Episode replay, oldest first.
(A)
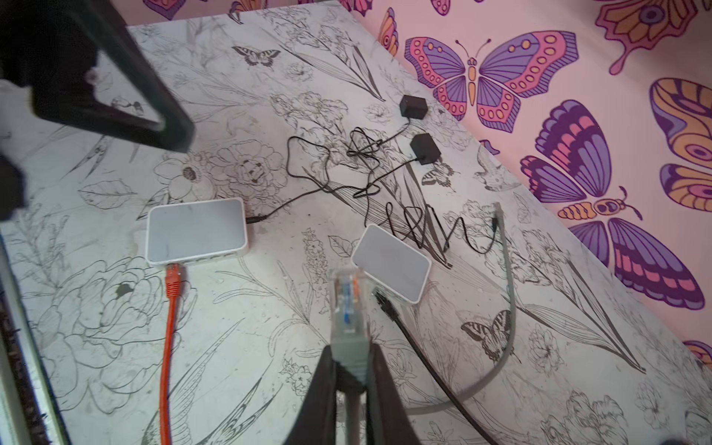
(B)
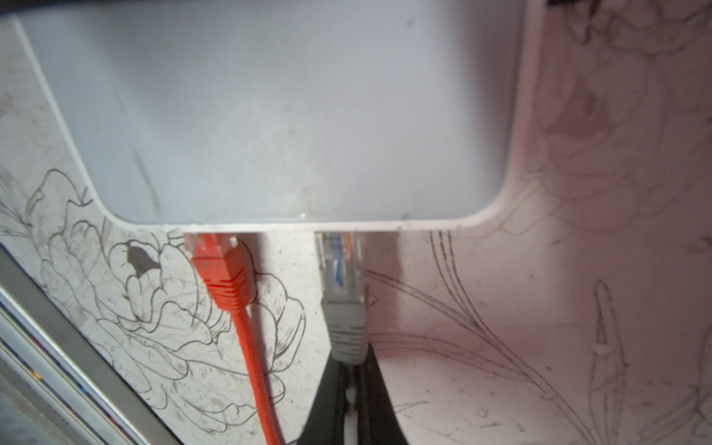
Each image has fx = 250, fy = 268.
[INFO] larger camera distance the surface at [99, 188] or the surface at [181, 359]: The surface at [181, 359]
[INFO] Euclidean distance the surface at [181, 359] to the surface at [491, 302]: 0.141 metres
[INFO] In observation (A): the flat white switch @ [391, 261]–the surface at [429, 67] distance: 0.463 metres
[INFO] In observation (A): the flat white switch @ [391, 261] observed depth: 0.339 metres
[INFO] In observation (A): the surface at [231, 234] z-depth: 0.304 metres
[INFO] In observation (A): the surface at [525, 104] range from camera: 0.471 metres
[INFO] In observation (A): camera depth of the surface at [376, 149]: 0.459 metres
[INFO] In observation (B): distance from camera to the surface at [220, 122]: 0.052 metres
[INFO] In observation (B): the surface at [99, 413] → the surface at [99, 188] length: 0.185 metres
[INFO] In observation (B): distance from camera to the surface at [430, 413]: 0.103 metres
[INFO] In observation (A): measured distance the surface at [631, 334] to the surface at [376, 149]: 0.513 metres
